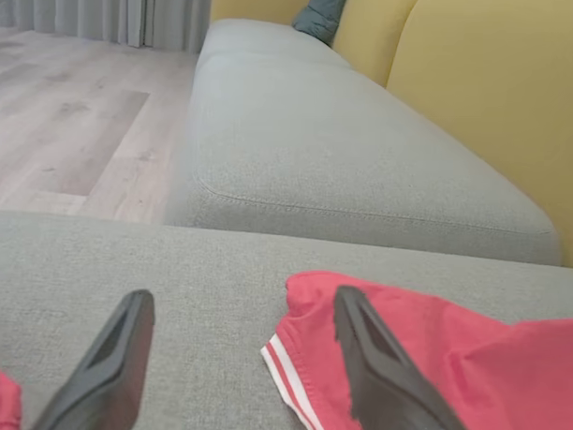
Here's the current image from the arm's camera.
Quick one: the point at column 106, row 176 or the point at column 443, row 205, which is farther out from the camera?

the point at column 106, row 176

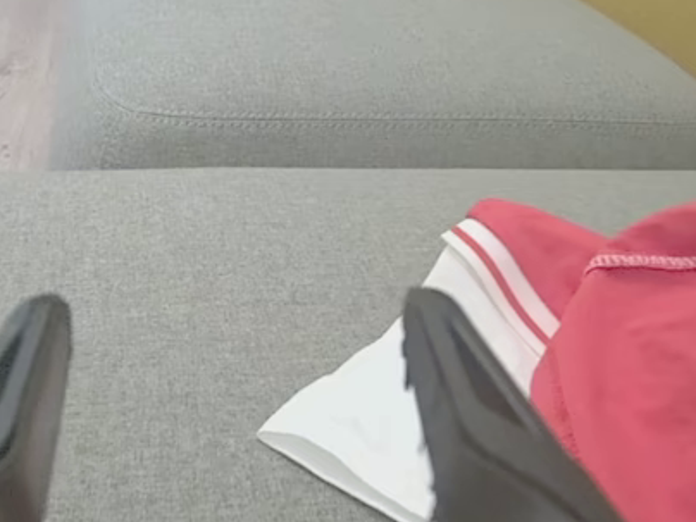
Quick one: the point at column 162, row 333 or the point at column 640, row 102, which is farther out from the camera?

the point at column 640, row 102

